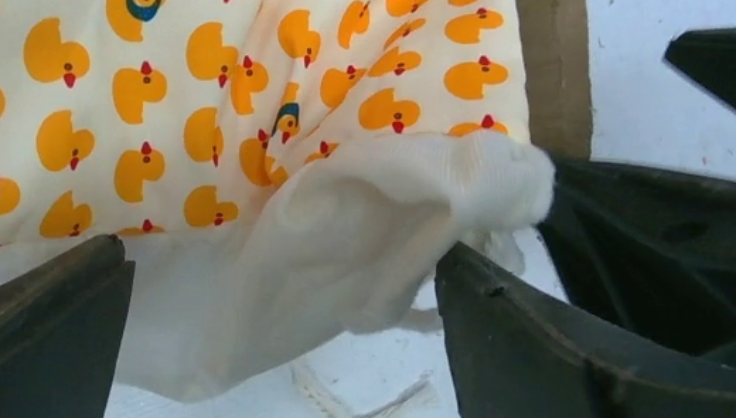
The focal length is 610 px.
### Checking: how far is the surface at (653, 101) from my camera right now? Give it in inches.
It's about 16.7 in away.

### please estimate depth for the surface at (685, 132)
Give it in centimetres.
43.8 cm, roughly.

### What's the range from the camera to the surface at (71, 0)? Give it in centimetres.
Looks like 13.4 cm.

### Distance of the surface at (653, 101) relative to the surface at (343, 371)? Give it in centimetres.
They're about 27.2 cm apart.

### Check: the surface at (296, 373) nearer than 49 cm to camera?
yes

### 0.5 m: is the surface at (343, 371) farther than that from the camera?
no

